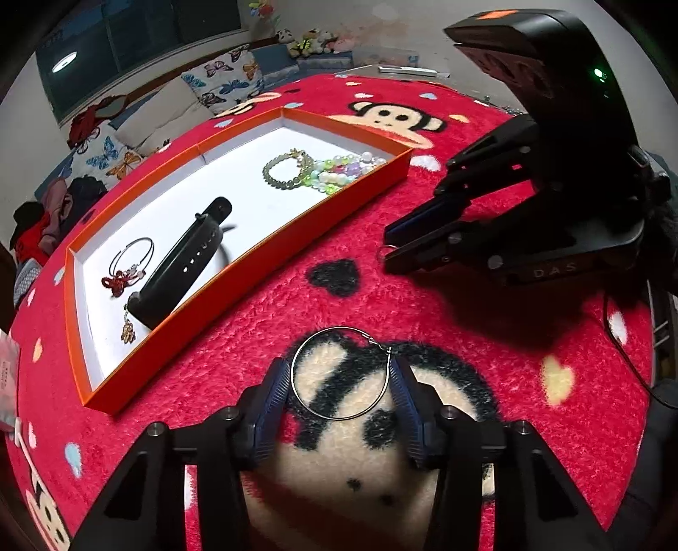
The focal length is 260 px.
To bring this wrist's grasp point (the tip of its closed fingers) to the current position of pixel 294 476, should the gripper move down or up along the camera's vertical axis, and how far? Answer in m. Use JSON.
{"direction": "down", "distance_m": 0.051}

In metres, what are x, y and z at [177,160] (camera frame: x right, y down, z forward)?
(-0.172, -0.144, 0.211)

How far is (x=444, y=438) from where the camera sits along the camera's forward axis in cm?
6.6

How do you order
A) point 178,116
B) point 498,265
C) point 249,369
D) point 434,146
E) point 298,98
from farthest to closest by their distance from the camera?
point 178,116, point 298,98, point 434,146, point 249,369, point 498,265

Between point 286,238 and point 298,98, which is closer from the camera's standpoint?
point 286,238

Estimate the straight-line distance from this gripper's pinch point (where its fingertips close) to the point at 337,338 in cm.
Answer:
1.3

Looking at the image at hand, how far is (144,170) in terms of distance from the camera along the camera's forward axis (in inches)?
10.79

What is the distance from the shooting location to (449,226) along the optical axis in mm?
124

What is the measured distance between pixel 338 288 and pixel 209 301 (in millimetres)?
74

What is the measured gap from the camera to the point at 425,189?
20.2cm

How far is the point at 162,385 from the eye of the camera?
0.124m

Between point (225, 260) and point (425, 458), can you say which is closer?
point (425, 458)

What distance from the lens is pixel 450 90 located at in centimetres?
37.7

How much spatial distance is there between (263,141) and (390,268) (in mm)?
228

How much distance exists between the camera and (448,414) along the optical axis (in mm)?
74

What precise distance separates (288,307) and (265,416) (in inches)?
2.91

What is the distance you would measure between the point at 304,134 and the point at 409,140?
121 millimetres

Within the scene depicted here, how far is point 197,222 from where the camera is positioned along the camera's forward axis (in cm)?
16.0

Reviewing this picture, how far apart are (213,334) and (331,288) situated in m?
0.076

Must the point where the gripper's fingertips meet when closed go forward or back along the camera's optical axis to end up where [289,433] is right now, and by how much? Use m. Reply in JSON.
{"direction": "back", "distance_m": 0.019}

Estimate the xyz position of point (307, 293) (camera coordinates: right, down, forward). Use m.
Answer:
(-0.019, -0.001, 0.152)

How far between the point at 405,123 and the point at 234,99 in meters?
1.705

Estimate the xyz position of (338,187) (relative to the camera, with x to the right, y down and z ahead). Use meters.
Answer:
(-0.001, -0.088, 0.202)

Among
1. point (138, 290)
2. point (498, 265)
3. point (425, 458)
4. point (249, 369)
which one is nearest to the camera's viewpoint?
point (425, 458)

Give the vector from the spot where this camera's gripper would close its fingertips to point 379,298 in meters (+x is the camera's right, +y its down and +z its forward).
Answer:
(0.023, -0.033, 0.017)

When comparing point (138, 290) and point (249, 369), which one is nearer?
point (249, 369)

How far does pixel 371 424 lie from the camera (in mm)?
112
